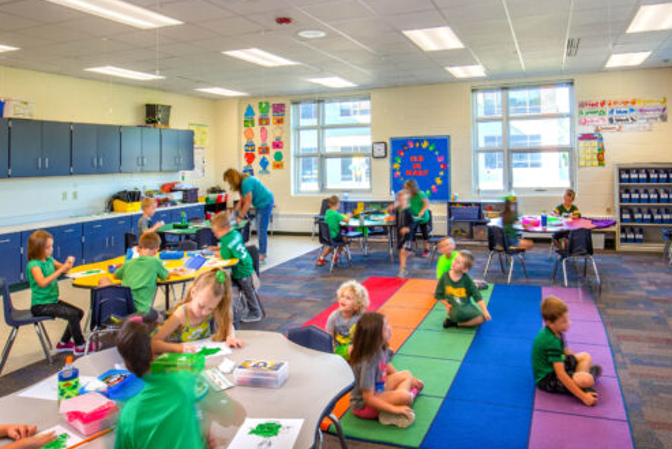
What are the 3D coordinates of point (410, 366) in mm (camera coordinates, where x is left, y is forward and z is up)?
(-625, 4106, -1160)

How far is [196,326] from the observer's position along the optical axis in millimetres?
3749

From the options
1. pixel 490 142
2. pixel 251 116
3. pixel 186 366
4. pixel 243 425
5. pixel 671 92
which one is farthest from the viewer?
pixel 251 116

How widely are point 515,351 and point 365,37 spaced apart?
4.21 metres

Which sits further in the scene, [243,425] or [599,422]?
[599,422]

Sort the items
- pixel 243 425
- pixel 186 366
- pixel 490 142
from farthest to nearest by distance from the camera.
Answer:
pixel 490 142, pixel 186 366, pixel 243 425

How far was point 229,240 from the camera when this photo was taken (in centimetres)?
520

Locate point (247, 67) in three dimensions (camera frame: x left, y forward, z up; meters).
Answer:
(1.42, 8.23, 2.56)

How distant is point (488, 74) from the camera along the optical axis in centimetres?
917

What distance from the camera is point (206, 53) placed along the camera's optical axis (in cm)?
718

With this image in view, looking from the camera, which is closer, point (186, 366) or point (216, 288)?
point (186, 366)

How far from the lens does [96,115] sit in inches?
368

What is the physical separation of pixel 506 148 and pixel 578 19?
4557 millimetres

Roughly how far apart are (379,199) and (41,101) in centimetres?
643

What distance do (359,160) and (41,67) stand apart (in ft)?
20.2

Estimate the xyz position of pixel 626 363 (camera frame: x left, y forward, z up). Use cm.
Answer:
(-235, 391, -112)

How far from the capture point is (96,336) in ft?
15.2

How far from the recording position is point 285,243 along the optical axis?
35.4ft

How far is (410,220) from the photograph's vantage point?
789 centimetres

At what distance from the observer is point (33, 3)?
493 cm

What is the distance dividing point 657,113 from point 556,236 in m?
3.20

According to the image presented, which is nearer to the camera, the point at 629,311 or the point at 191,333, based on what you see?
the point at 191,333

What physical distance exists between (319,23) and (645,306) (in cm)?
484
